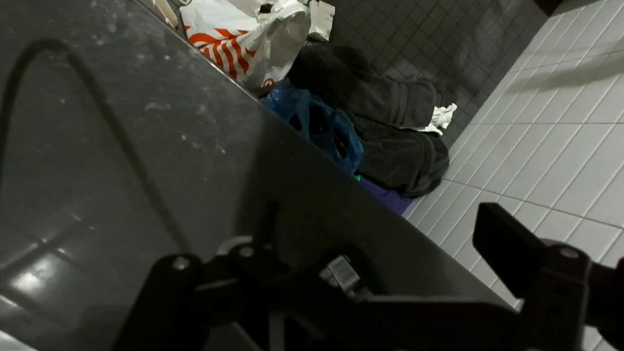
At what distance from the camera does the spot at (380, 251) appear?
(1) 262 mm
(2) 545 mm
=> 1
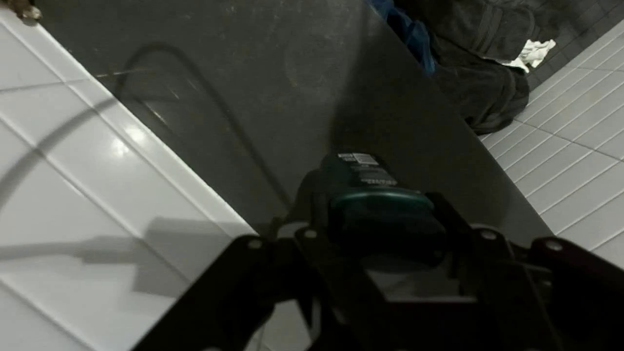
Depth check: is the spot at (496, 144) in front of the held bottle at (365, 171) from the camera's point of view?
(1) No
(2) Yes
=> 1
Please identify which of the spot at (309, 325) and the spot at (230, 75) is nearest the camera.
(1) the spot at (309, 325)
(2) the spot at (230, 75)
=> 1
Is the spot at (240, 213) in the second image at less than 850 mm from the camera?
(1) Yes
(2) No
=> 1
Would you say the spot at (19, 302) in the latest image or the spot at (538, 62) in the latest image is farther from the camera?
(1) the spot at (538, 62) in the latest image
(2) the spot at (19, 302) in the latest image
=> 1
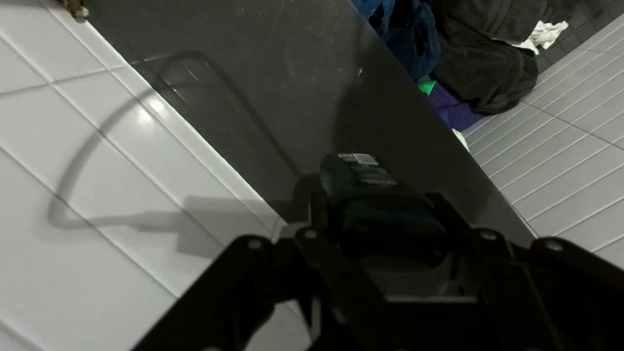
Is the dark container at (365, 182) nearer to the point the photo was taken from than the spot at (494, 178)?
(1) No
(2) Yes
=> 2
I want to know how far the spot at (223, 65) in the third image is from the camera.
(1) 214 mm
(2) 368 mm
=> 2
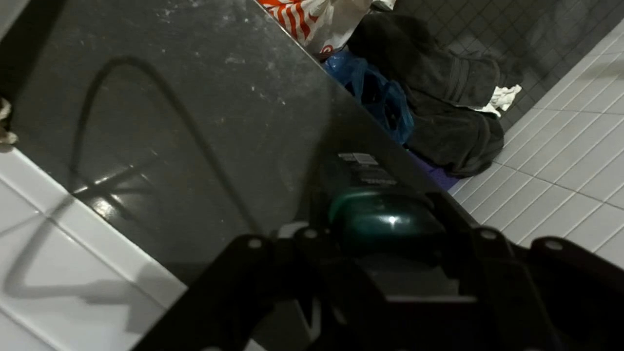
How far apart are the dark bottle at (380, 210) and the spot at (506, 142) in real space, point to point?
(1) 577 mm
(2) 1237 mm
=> 2
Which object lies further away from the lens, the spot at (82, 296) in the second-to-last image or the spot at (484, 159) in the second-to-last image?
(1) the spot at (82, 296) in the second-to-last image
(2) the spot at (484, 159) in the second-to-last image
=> 2
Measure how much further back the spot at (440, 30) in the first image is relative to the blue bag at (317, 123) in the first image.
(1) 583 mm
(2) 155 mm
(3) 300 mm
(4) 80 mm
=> 3
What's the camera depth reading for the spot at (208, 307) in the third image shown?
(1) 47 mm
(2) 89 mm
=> 2
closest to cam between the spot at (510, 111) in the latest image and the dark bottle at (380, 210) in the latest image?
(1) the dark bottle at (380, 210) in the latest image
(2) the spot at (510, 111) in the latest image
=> 1
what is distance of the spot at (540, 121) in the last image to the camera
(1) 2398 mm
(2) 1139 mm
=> 2
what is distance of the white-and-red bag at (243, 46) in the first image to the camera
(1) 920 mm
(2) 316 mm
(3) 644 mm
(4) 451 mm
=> 1
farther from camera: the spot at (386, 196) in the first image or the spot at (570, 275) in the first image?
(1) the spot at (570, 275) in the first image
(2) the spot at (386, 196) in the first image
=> 2
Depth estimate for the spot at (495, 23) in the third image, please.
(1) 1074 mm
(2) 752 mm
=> 1
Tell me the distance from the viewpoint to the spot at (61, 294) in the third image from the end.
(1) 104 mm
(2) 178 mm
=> 2
